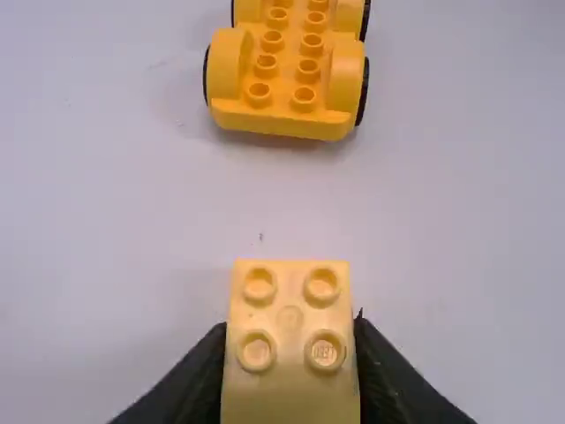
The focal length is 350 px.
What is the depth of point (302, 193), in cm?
12.9
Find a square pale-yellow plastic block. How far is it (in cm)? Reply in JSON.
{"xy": [291, 364], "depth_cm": 8.1}
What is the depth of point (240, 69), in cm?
12.2
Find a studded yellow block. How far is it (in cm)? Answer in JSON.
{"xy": [287, 72], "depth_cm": 12.9}
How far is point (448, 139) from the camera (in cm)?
14.6
